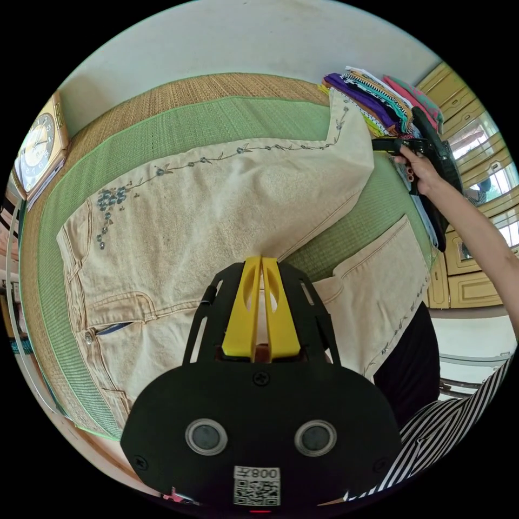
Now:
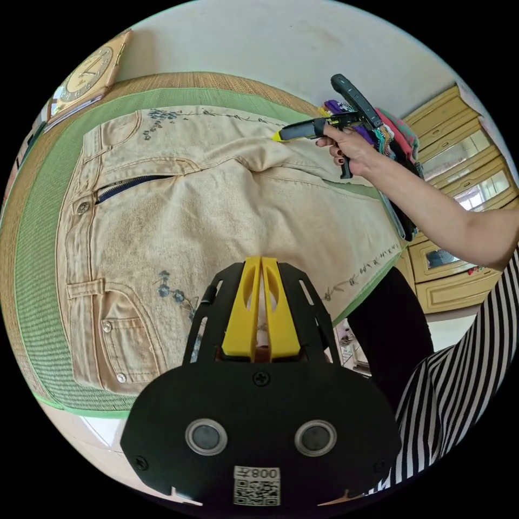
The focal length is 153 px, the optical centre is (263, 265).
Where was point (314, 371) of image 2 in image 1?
on the gripper
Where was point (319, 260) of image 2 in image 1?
hidden
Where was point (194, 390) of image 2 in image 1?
on the gripper
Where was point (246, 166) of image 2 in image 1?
hidden
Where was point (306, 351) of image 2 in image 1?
on the gripper
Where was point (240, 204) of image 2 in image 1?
hidden
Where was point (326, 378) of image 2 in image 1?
on the gripper
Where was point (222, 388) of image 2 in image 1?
on the gripper
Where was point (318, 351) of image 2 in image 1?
on the gripper
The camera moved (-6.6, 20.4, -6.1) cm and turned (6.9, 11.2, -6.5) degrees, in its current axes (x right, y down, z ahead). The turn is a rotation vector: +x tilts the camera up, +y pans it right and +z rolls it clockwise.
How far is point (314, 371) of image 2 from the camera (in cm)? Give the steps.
Same point in image 1: it moves with the camera, so can't triangulate
Depth by eye ~ 4.9 cm
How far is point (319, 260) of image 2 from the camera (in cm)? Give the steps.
Same point in image 1: hidden, so can't triangulate
Depth by eye ~ 25.7 cm
